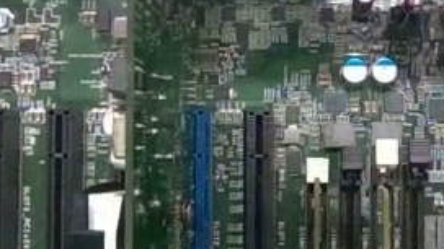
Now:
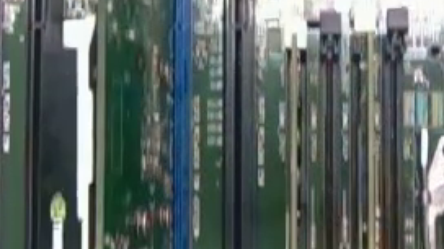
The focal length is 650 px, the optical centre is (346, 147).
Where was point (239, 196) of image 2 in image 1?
out of view
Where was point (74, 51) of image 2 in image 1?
[100, 236]
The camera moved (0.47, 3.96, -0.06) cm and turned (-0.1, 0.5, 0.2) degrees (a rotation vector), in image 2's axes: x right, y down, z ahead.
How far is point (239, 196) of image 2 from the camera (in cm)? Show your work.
Match in image 1: out of view, so can't triangulate
Depth ~ 20.4 cm
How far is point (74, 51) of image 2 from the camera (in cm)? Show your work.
Match in image 1: (100, 236)
Lens distortion: small
Without the rotation = (100, 236) rotated by (0.1, -0.5, -0.2) degrees = (94, 236)
Parallax in y = 236 - 51 = 185 px
Pixels from centre = 236 - 147 = 89 px
Depth = (focal length * move down - pixels from centre * move ahead) / parallax = (650 * 3.96 - 89 * (-0.06)) / 185 = (2574 - (-5.34)) / 185 = 2579.34 / 185 = 13.9 cm
